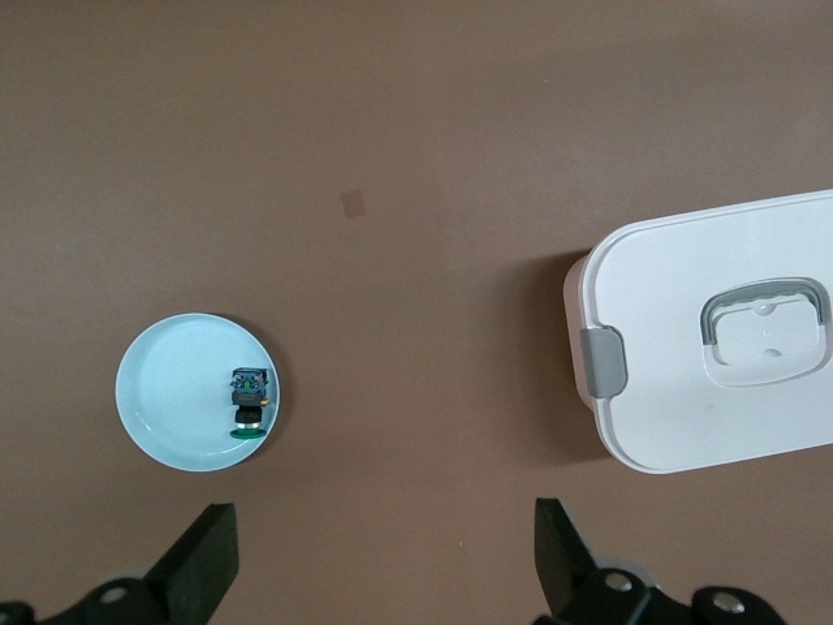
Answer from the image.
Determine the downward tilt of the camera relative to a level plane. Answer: 86 degrees
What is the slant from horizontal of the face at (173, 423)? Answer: 3 degrees
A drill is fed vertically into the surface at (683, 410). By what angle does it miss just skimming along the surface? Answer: 88 degrees
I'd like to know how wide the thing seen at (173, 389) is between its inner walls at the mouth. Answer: 166 mm
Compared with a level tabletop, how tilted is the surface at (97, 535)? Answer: 0 degrees
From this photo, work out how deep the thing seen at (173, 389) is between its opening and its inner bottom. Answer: 16 mm
